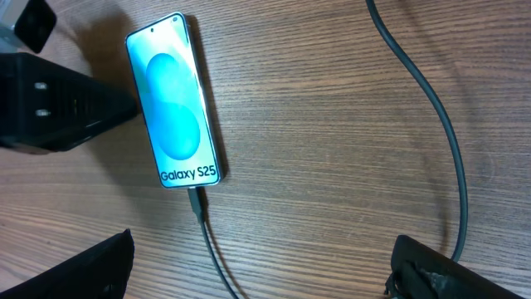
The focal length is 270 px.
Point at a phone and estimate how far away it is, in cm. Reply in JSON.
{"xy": [161, 52], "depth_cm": 23.0}
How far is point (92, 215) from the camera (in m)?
0.317
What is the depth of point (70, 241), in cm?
34.3
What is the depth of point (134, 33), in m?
0.237
